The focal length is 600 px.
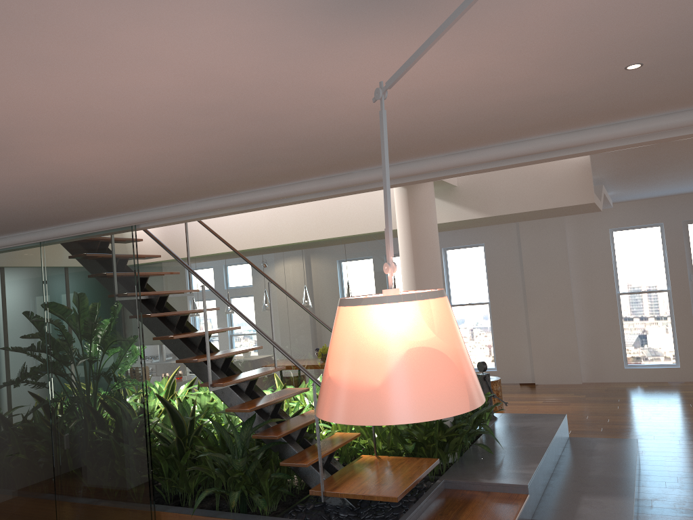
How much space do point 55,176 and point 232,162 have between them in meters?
0.79

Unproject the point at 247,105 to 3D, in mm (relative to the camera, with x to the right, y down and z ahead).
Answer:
(-323, -502, 1956)

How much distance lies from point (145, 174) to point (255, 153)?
1.95ft

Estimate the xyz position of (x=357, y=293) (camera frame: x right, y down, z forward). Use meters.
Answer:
(0.11, 0.33, 6.00)

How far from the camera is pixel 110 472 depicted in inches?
161

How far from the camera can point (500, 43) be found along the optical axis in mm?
1621

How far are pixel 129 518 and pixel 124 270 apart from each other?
5.41 feet

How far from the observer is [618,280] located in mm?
9230

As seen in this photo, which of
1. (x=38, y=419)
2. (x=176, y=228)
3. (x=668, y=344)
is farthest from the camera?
(x=668, y=344)

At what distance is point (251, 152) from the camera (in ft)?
8.46

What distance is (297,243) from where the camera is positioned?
625cm

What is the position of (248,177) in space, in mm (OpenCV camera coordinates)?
(-505, -425, 3080)

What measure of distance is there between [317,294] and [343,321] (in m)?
5.01

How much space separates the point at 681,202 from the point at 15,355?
28.4 feet

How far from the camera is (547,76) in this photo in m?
1.92

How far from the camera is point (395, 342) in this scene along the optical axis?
114cm

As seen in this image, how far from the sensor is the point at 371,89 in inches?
74.7

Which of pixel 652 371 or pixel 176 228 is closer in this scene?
pixel 176 228

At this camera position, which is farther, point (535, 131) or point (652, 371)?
point (652, 371)

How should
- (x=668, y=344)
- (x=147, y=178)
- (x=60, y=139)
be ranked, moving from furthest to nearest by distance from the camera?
(x=668, y=344) > (x=147, y=178) > (x=60, y=139)

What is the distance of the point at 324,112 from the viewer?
6.87 ft

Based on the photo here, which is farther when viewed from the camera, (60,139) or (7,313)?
(7,313)

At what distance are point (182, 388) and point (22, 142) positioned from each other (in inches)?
182
